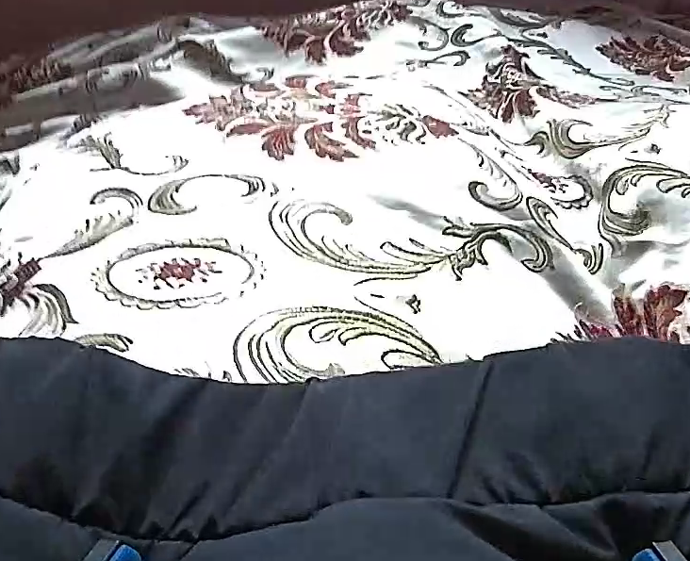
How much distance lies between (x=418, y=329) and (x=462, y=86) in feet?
1.463

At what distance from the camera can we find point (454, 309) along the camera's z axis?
280 millimetres

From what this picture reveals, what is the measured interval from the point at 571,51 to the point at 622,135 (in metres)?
0.338

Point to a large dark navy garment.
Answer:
(396,443)

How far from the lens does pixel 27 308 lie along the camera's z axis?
260mm

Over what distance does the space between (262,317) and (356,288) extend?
4.9 centimetres

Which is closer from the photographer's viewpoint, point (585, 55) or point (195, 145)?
point (195, 145)

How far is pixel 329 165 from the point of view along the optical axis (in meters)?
0.364

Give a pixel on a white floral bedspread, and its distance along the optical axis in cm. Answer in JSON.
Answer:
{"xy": [396, 179], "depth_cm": 36.1}

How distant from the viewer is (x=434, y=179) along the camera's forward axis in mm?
369

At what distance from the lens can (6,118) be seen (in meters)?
0.691

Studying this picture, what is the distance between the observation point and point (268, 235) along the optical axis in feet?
0.983

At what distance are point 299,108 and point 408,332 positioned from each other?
0.240m

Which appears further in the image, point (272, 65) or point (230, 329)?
point (272, 65)

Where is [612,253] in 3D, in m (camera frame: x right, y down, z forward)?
(0.181, -0.024, 0.368)

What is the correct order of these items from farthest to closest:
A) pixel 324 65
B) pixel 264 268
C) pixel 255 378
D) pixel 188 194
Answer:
pixel 324 65
pixel 188 194
pixel 264 268
pixel 255 378

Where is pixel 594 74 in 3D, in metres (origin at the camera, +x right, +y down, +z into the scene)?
(0.307, -0.275, 0.661)

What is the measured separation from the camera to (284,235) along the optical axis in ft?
0.985

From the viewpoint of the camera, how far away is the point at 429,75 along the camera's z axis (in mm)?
636
